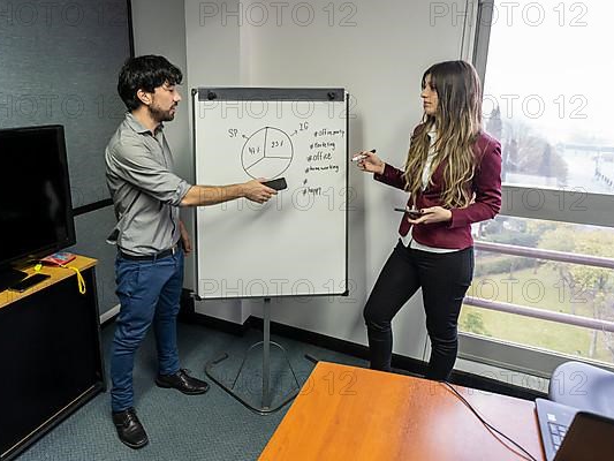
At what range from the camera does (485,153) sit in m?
1.84

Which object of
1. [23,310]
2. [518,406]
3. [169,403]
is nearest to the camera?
[518,406]

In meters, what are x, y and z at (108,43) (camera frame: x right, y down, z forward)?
(-1.10, -1.04, 2.65)

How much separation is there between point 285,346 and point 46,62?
6.48 ft

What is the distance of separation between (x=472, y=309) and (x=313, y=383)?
4.69 ft

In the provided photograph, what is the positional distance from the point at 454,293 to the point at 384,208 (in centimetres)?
65

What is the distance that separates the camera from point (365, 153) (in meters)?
2.18

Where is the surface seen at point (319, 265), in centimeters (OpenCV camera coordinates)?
(6, 17, 227)

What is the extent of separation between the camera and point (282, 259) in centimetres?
223

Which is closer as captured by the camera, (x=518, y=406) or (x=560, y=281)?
(x=518, y=406)

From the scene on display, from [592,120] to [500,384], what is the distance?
1361mm

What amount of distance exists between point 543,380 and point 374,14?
2.01 meters

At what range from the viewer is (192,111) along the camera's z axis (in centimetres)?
205

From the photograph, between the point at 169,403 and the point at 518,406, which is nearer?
the point at 518,406

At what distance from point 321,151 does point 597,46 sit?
1.23 metres

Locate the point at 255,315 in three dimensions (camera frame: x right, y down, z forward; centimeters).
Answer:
(-33, 54, 304)

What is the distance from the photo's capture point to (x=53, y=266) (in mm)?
2132

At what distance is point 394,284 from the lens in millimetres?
2101

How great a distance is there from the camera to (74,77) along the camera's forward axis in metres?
2.48

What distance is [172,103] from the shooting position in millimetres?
1966

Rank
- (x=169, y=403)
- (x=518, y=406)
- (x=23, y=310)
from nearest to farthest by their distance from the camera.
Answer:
(x=518, y=406) < (x=23, y=310) < (x=169, y=403)

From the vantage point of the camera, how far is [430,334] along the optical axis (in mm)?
2135
